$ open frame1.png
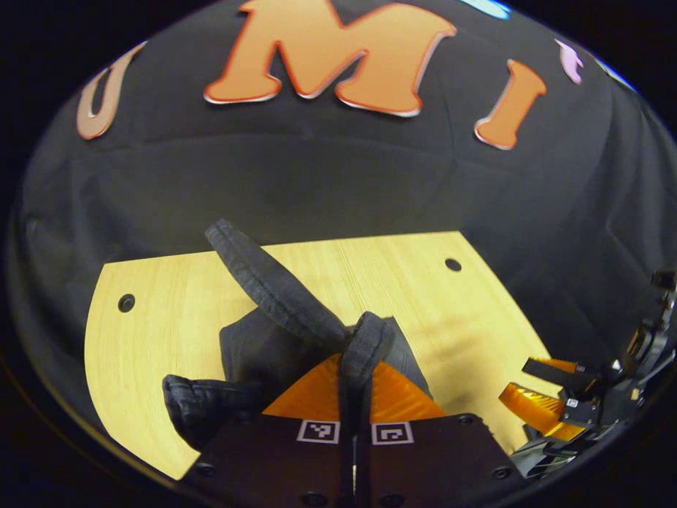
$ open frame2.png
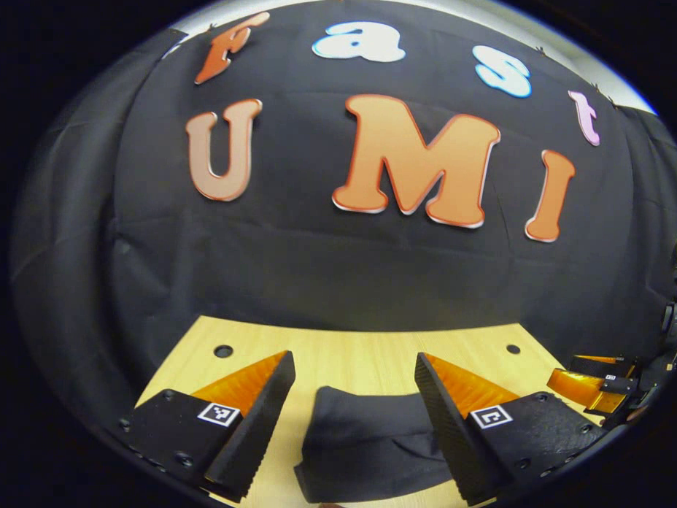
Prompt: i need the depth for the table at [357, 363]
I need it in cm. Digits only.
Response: 50.3

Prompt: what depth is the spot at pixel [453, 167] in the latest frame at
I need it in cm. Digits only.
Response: 37.2

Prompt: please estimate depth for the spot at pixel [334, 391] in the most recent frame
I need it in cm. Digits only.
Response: 40.3

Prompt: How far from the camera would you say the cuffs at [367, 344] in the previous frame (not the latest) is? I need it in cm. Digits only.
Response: 13.4

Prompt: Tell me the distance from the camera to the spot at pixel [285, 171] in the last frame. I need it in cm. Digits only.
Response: 43.7

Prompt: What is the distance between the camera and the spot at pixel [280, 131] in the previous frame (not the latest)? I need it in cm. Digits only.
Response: 25.7

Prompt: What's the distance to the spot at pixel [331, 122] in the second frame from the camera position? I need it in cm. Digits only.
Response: 38.1

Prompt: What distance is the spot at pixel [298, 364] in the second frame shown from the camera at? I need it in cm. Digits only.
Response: 47.6

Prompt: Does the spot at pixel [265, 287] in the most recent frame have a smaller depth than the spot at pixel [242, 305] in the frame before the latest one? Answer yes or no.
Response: no

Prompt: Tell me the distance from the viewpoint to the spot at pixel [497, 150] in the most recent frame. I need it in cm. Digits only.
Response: 34.2

